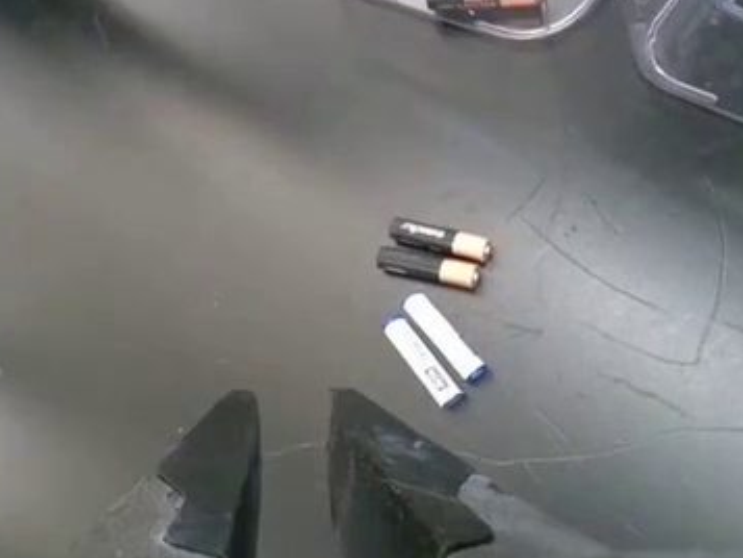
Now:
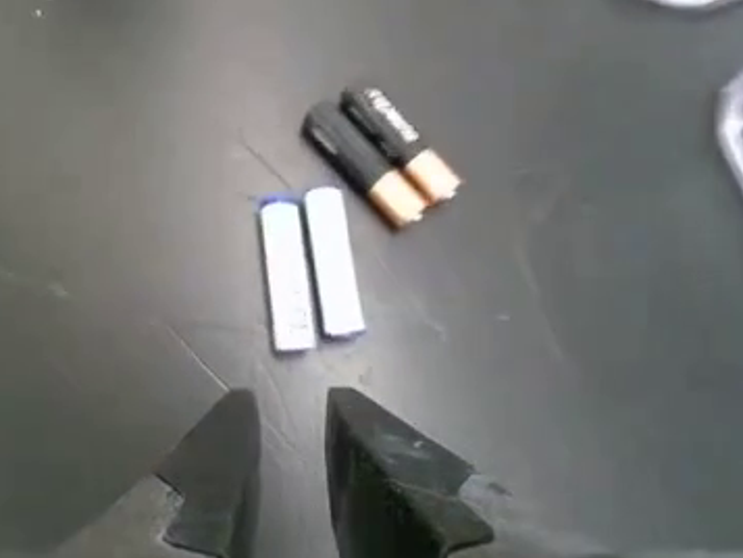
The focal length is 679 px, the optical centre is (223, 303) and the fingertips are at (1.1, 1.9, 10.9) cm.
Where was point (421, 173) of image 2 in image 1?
[463, 249]
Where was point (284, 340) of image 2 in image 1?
[441, 398]
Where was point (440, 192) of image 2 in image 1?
[480, 252]
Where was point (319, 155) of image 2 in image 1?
[400, 277]
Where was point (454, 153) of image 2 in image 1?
[475, 220]
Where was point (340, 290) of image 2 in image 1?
[455, 349]
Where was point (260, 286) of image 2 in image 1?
[410, 374]
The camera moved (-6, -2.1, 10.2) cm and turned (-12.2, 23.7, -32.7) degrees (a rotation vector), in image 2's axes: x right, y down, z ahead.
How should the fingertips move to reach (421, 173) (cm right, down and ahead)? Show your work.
Match in image 1: (463, 249)
Lens distortion: small
Without the rotation = (463, 249) rotated by (12.2, -23.7, 32.7) degrees = (220, 171)
Parallax in x = 220 − 421 = -201 px
Pixels from centre = 220 − 223 = -3 px
Depth = (focal length × move right − pixels from centre × move ahead) ÷ parallax = (679 × (-6) − (-3) × 10.2) ÷ (-201) = (-4074 − (-30.6)) ÷ (-201) = -4043.4 ÷ (-201) = 20.1 cm
Right of the camera = (x − centre x) × depth ÷ focal length = (421 − 223) × 20.1 ÷ 679 = 5.9 cm
Down from the camera = (y − centre y) × depth ÷ focal length = (173 − 303) × 20.1 ÷ 679 = -3.8 cm
Offset = (right, down, depth) − fingertips = (5.9, -3.8, 20.1) − (1.1, 1.9, 10.9) = (4.8, -5.7, 9.2) cm
Between the fingers? no
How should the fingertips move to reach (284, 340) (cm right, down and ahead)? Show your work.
Match in image 1: (441, 398)
Lens distortion: small
Without the rotation = (441, 398) rotated by (12.2, -23.7, 32.7) degrees = (124, 278)
Parallax in x = 124 − 284 = -160 px
Pixels from centre = 124 − 223 = -99 px
Depth = (focal length × move right − pixels from centre × move ahead) ÷ parallax = (679 × (-6) − (-99) × 10.2) ÷ (-160) = (-4074 − (-1009.8)) ÷ (-160) = -3064.2 ÷ (-160) = 19.2 cm
Right of the camera = (x − centre x) × depth ÷ focal length = (284 − 223) × 19.2 ÷ 679 = 1.7 cm
Down from the camera = (y − centre y) × depth ÷ focal length = (340 − 303) × 19.2 ÷ 679 = 1.0 cm
Offset = (right, down, depth) − fingertips = (1.7, 1.0, 19.2) − (1.1, 1.9, 10.9) = (0.6, -0.9, 8.3) cm
Between the fingers? no
